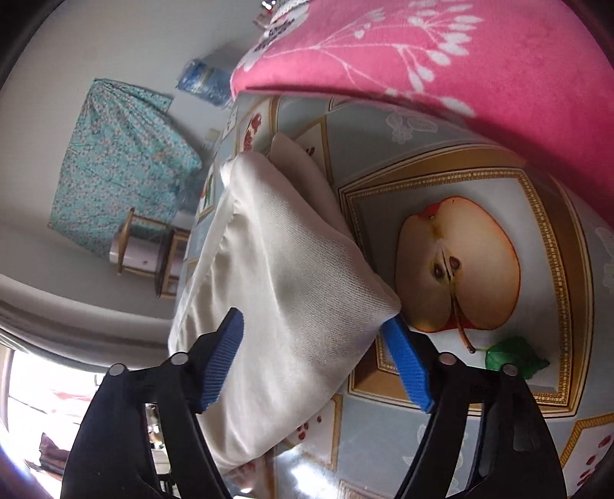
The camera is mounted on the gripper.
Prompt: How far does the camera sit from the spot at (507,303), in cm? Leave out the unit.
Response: 6.8

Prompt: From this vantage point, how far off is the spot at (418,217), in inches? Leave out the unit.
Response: 4.1

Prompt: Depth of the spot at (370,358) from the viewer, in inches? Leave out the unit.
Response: 4.5

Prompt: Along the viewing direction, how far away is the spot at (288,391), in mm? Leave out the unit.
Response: 124

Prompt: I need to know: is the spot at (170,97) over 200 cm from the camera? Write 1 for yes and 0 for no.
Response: 0

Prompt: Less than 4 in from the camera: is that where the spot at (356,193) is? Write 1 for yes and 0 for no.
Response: 0

